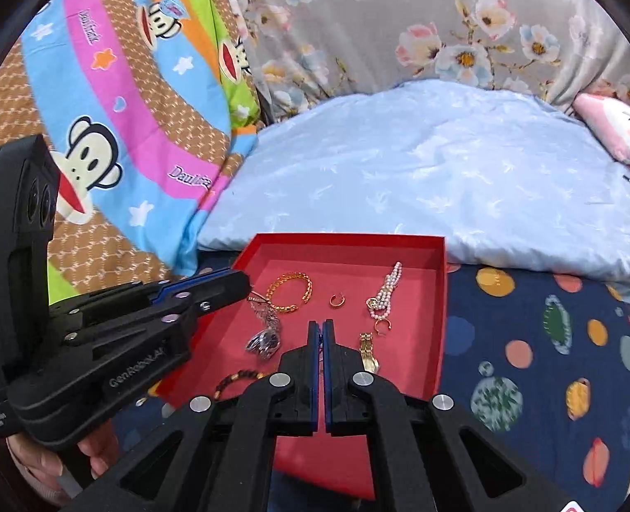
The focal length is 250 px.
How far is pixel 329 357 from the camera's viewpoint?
94 mm

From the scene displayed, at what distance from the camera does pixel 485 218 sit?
259 millimetres

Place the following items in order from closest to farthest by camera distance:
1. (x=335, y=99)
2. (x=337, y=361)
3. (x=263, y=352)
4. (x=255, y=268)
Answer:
(x=337, y=361) < (x=263, y=352) < (x=255, y=268) < (x=335, y=99)

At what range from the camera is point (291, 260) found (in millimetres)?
345

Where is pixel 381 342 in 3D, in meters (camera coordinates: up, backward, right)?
(-0.083, -0.230, 0.064)

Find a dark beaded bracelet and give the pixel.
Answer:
[237,376]

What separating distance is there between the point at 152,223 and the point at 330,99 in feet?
2.700

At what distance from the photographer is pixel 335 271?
31.3 cm

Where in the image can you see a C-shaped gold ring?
[382, 326]

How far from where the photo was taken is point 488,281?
0.765ft

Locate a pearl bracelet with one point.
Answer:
(386,292)

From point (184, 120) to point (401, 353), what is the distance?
26.79 inches

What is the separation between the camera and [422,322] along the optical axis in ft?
0.758

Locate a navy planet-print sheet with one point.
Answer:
(547, 340)

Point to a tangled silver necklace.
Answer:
[265, 340]

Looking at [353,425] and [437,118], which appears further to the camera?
[437,118]

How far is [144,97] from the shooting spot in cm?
43.7

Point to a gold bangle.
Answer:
(289, 292)

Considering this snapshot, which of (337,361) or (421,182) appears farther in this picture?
(421,182)

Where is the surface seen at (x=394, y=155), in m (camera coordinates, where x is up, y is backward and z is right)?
(0.188, -0.434, 0.146)

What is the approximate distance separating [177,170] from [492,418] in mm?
663

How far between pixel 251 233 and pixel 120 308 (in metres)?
0.262

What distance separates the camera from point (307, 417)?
6.4cm
